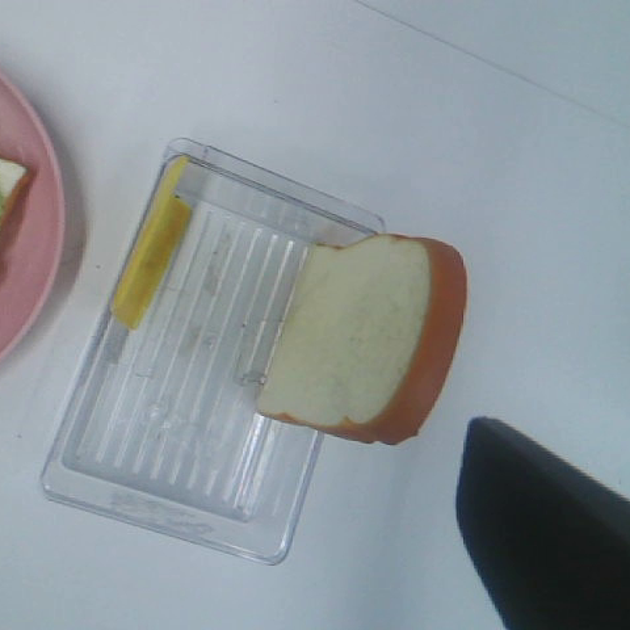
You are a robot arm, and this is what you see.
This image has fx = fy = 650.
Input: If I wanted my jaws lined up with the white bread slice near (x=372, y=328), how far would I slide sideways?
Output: It's 7.2 cm to the right.
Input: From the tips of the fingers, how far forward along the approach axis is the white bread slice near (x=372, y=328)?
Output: 17.1 cm more.
